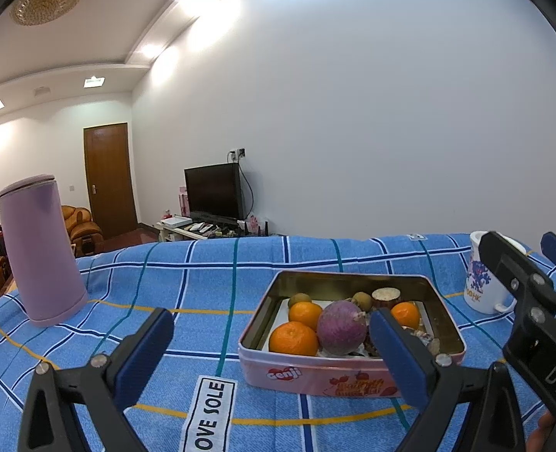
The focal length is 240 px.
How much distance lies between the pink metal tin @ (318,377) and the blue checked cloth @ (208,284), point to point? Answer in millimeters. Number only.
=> 223
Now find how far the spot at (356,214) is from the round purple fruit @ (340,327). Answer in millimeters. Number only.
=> 1238
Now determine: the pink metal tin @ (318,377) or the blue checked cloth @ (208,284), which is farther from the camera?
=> blue checked cloth
